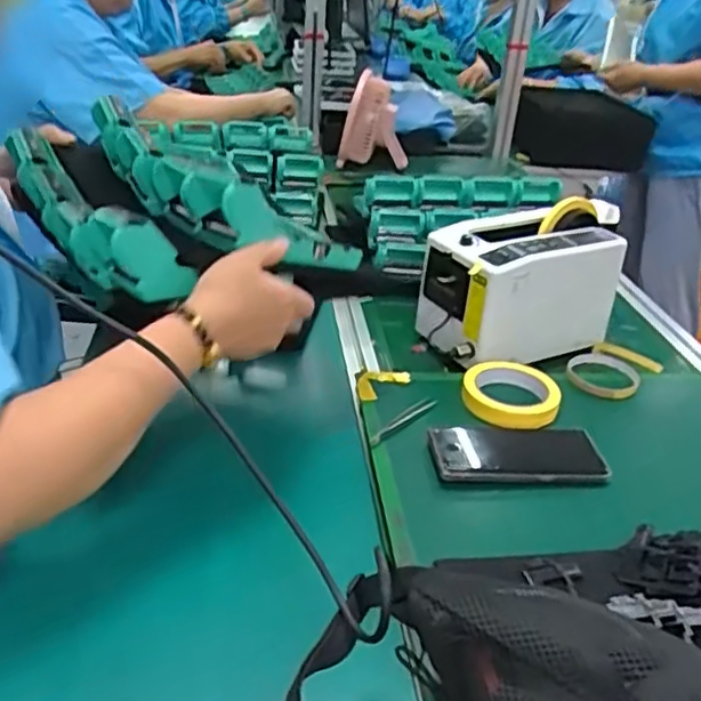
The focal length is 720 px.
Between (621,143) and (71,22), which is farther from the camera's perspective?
(621,143)

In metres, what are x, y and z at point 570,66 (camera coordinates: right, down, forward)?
(0.677, -0.874, 2.228)

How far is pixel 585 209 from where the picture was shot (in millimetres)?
934

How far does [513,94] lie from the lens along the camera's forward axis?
1.732 meters

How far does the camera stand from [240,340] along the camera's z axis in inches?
23.38

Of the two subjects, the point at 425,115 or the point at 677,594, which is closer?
the point at 677,594

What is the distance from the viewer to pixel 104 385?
49.1 centimetres

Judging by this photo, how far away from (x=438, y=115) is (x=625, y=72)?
1.651 ft

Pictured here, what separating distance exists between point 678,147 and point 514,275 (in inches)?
48.12

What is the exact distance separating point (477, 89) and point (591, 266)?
1.984 meters

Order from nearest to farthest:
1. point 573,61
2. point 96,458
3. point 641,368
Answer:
point 96,458 < point 641,368 < point 573,61

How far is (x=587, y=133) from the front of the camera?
1868mm

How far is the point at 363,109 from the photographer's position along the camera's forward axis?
1522 mm

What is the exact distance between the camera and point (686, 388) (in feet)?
2.897

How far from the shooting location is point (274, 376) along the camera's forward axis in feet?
2.949

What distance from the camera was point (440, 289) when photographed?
35.15 inches

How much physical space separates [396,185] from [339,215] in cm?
28.2

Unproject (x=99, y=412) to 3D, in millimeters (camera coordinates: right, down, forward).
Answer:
(-168, 42, 484)

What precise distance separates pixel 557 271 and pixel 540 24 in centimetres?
214.9

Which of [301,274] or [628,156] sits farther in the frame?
[628,156]

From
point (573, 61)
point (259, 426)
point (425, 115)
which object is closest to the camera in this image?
point (259, 426)

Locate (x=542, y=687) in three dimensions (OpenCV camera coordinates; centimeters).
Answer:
(10.7, 18.7, 40.1)

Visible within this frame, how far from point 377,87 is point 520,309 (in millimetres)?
939
